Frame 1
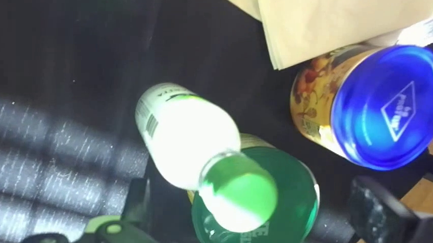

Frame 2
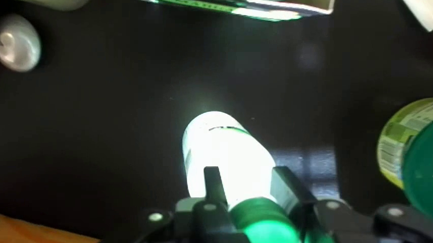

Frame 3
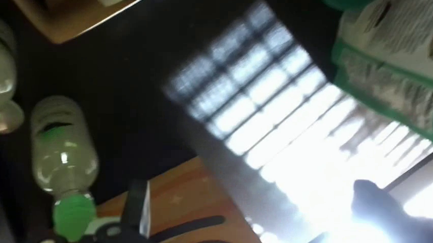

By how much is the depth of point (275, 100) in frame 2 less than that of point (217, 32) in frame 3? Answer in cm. 6.6 centimetres
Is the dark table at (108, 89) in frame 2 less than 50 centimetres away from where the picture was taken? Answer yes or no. yes
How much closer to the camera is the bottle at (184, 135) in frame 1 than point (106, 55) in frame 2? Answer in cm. 12.2 centimetres
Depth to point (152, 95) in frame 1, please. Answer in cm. 24.7 centimetres
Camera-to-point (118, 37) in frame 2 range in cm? 29.7 centimetres
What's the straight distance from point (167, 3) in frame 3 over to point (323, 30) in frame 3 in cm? 19.1 centimetres
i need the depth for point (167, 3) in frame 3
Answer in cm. 35.1 centimetres
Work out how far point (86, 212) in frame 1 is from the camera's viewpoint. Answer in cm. 28.8 centimetres
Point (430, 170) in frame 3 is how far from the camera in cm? 65.7 centimetres
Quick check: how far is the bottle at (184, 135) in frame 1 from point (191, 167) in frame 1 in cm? 1.6 centimetres
